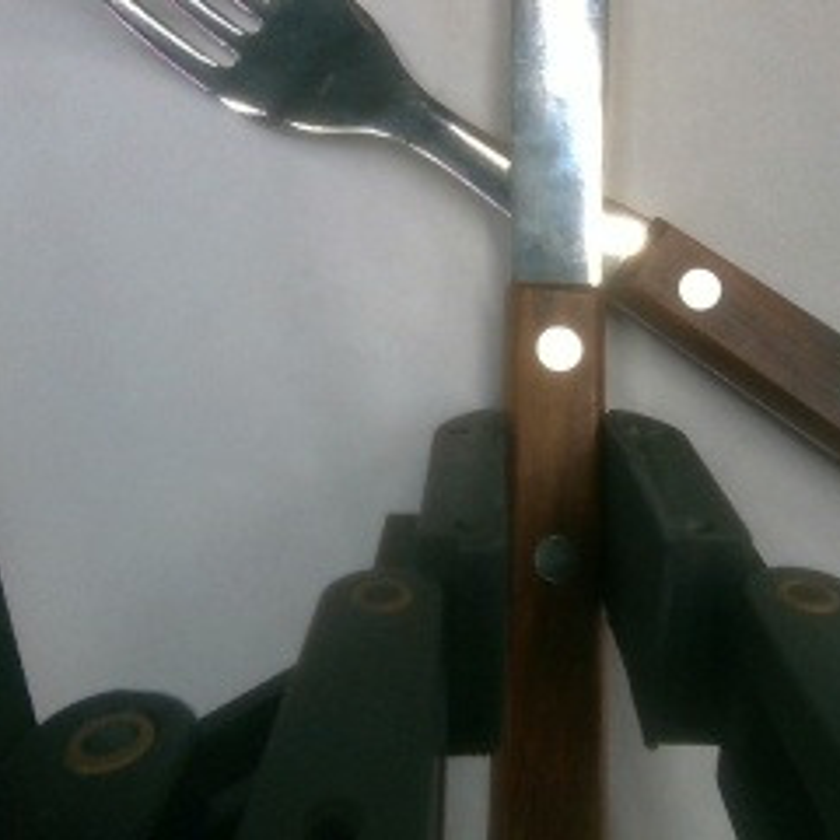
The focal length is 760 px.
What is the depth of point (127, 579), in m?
0.112
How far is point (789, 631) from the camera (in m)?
0.061
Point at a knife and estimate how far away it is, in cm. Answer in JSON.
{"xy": [544, 764], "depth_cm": 8.5}
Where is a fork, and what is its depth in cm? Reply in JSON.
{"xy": [292, 61], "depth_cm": 11.4}
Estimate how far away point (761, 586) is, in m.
0.067
